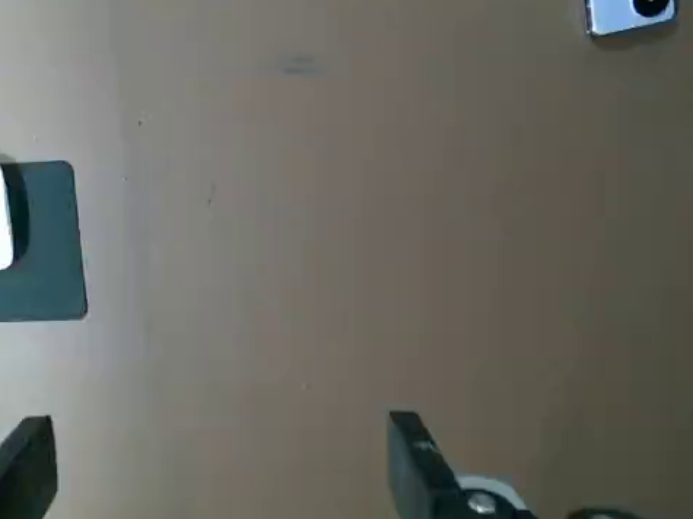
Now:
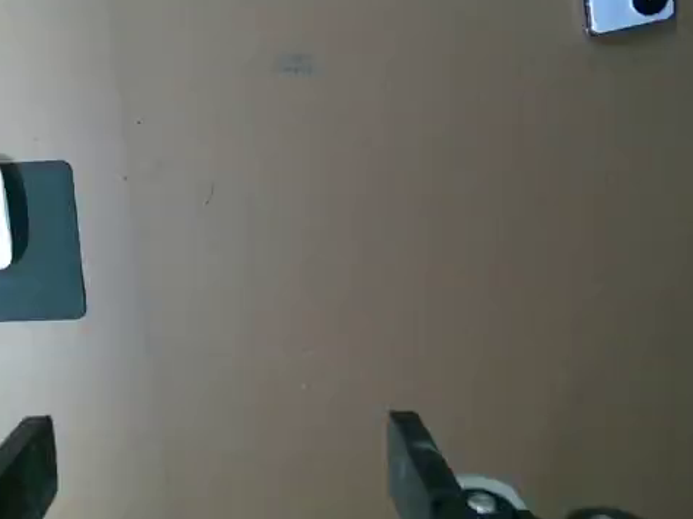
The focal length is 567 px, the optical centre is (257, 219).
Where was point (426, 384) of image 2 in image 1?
[427, 384]
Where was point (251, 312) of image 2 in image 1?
[252, 312]
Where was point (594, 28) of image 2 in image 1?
[595, 30]
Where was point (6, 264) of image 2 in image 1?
[7, 264]
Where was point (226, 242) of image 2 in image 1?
[228, 242]
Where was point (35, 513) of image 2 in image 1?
on the gripper
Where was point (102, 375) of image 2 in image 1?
[103, 375]
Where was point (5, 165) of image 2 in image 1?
[6, 165]
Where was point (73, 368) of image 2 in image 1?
[74, 368]
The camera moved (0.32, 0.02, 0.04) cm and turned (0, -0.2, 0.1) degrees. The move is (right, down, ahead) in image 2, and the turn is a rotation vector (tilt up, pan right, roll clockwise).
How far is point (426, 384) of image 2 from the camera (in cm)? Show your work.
Same point in image 1: (427, 384)
Lens distortion: small
Corrected for the turn = (427, 384) rotated by (0, 0.2, -0.1) degrees = (429, 384)
Shift in x = 429 - 426 = 3 px, too small to triangulate
Estimated depth ≈ 58.5 cm
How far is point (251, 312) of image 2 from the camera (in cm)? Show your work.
Same point in image 1: (252, 312)
Lens distortion: small
Corrected for the turn = (252, 312) rotated by (0, 0.2, -0.1) degrees = (254, 312)
Shift in x = 254 - 251 = 3 px, too small to triangulate
Estimated depth ≈ 57.8 cm
